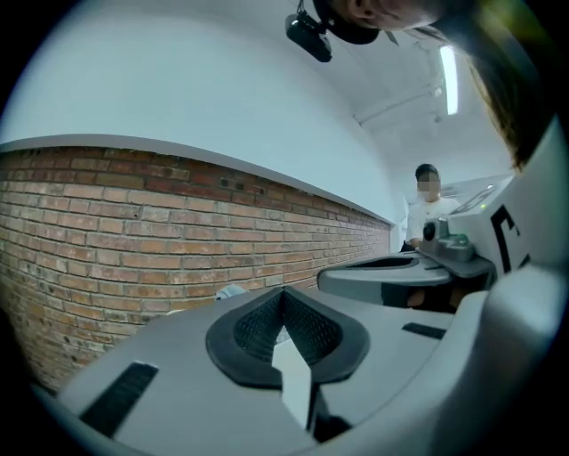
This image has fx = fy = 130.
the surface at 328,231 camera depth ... 38.5 inches
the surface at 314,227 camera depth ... 34.7 inches
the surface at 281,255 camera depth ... 27.8 inches
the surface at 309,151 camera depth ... 28.3 inches
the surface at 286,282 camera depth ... 28.0 inches
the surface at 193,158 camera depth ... 16.8 inches
